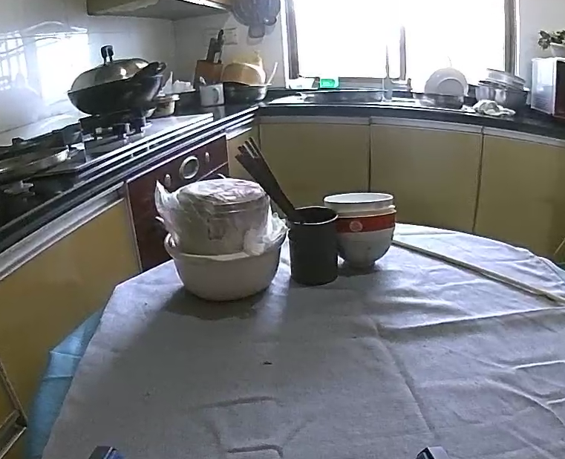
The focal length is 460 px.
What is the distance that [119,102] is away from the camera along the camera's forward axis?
4.146 feet

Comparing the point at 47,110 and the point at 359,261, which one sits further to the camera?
the point at 47,110

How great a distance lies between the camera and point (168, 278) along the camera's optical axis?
2.416 feet

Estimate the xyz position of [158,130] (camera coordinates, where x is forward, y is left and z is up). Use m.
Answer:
(1.190, 0.328, 0.278)

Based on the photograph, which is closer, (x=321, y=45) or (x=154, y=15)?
(x=154, y=15)

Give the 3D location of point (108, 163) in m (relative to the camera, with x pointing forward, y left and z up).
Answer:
(0.855, 0.338, 0.141)

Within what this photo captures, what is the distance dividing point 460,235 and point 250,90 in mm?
1371

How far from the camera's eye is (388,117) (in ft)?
5.421

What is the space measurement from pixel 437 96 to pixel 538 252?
73.5cm

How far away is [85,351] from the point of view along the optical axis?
536 mm

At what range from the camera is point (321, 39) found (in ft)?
7.235

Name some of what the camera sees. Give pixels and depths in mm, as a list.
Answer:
- grey tablecloth (341, 403): 445 mm

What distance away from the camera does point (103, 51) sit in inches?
49.50

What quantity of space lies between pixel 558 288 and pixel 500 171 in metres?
1.048

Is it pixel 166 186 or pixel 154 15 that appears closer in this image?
pixel 166 186

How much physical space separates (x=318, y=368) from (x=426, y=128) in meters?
1.348

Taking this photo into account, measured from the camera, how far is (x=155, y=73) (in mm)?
1310

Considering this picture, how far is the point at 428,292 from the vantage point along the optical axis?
663mm
